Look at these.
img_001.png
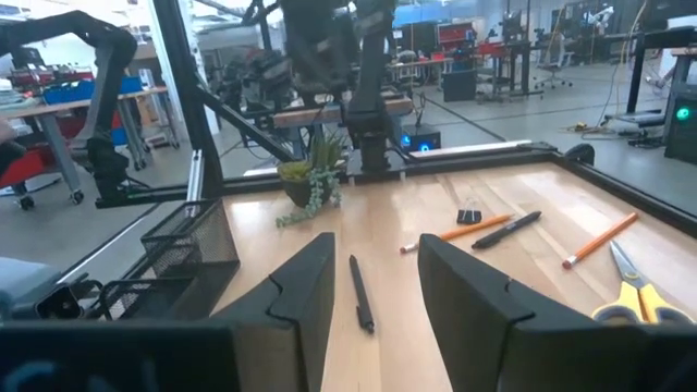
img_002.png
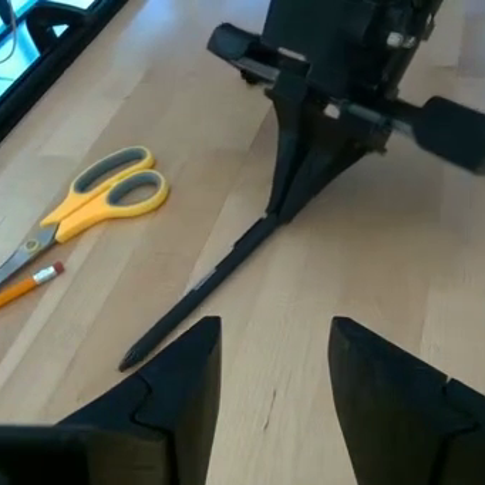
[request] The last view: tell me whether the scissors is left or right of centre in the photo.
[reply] left
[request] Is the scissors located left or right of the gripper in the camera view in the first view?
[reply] right
